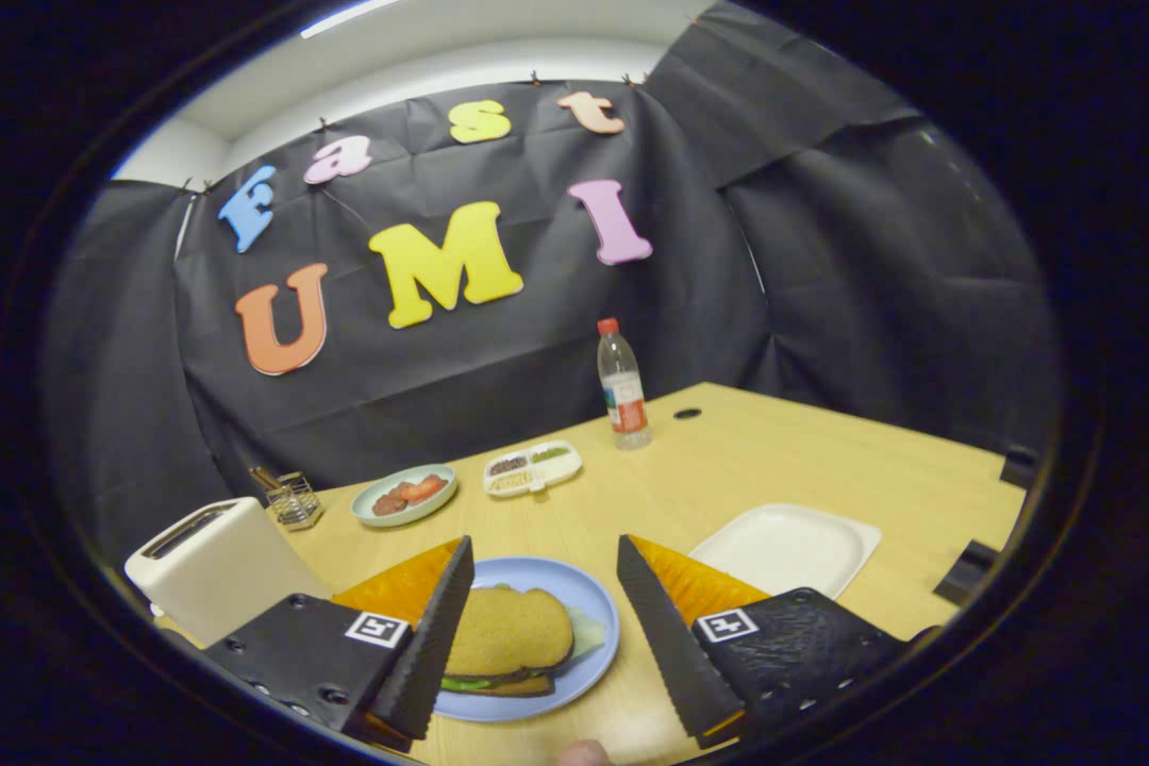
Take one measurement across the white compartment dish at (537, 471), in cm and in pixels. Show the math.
Actual span ≈ 16.7 cm
Opposite edges: (483, 483), (579, 455)
Span in the image = √((579 − 483)² + (483 − 455)²) = 100 px
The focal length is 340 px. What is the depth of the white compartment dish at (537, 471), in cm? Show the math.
Distance = focal length × actual span / span in the image = 340 × 16.7 / 100 = 56.8 cm
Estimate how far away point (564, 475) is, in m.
0.494
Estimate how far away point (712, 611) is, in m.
0.073
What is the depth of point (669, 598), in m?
0.085
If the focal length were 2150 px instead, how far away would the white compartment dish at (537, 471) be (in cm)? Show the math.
Distance = focal length × actual span / span in the image = 2150 × 16.7 / 100 = 359.1 cm
